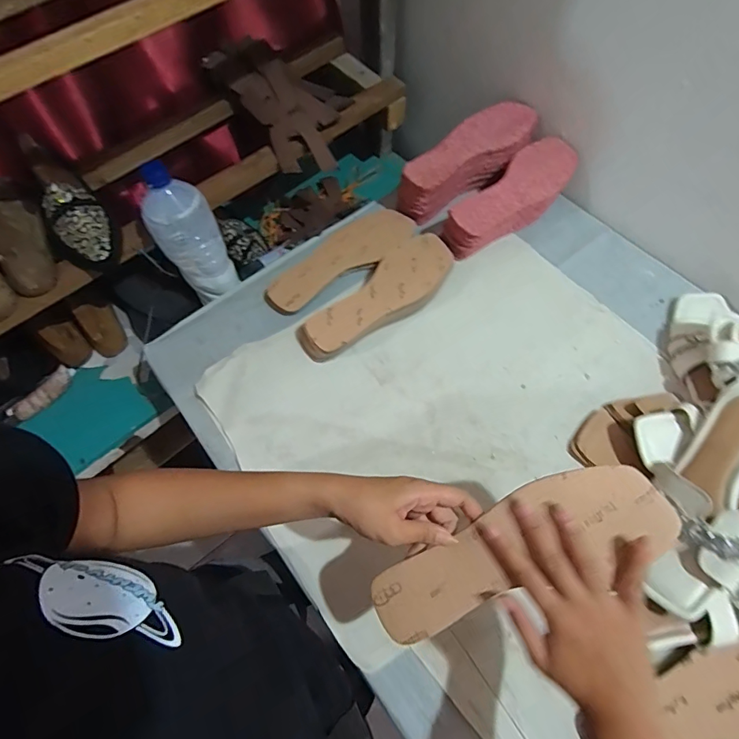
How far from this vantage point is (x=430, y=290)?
61.3 centimetres

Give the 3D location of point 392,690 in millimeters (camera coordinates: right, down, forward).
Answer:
(23, 323, 439)

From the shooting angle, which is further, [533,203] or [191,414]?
[533,203]

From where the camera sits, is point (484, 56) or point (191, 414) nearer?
point (191, 414)

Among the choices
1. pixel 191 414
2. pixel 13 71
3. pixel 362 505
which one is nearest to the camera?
pixel 362 505

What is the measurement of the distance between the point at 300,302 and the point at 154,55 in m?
0.507

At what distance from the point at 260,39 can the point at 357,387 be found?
2.142 ft

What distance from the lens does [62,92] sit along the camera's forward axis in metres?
0.669

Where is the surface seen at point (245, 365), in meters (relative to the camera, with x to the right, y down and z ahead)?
(-0.169, -0.005, 0.597)

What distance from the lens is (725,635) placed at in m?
0.406

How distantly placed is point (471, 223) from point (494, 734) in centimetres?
58.8

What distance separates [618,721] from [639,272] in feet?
1.925

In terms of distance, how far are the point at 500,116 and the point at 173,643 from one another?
766mm

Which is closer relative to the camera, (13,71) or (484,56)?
(13,71)

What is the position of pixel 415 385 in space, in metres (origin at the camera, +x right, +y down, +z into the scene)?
(0.062, 0.022, 0.588)

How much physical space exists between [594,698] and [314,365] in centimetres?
44.4

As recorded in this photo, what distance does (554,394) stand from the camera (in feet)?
1.920

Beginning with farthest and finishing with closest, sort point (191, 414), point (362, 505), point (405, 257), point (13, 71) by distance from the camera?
point (405, 257) → point (191, 414) → point (13, 71) → point (362, 505)

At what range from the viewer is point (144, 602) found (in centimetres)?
19.7

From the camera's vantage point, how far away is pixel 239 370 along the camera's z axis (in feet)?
1.950

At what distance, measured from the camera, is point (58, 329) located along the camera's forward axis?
740mm

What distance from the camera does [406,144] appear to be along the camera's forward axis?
991mm

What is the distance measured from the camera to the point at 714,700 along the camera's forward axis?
1.318 feet
